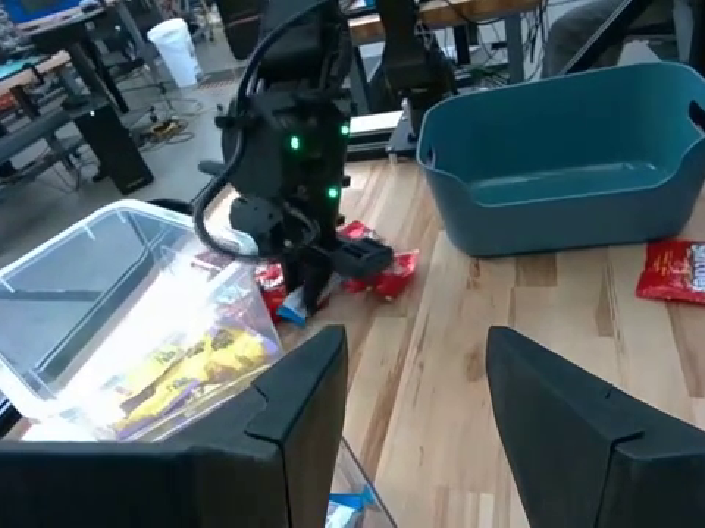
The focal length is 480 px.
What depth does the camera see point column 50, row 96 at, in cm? 374.3 cm
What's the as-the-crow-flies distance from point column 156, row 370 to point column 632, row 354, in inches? 14.3 in
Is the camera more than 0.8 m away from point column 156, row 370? no
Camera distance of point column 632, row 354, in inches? 14.5 in
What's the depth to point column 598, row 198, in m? 0.421 m
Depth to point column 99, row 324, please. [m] 0.587 m
